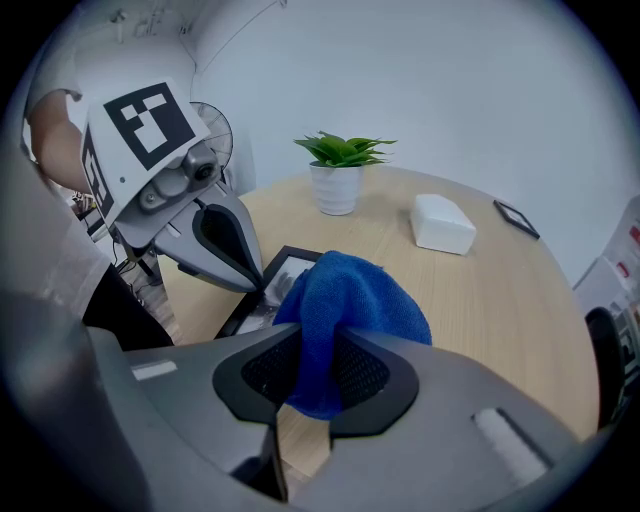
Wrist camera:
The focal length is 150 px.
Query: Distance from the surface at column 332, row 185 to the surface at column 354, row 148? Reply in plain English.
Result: The straight-line distance between the surface at column 354, row 148 and the surface at column 332, row 185 is 7.1cm.
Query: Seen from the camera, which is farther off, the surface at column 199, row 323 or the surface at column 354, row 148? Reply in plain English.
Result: Out of the surface at column 199, row 323 and the surface at column 354, row 148, the one further from the camera is the surface at column 354, row 148.
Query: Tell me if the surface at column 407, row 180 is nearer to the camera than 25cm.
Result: No
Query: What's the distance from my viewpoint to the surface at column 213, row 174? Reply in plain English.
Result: Along the camera's viewing axis, the surface at column 213, row 174 is 10.8cm out.
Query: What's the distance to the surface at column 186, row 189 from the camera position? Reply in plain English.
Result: Seen from the camera, the surface at column 186, row 189 lies at a depth of 9.2cm.
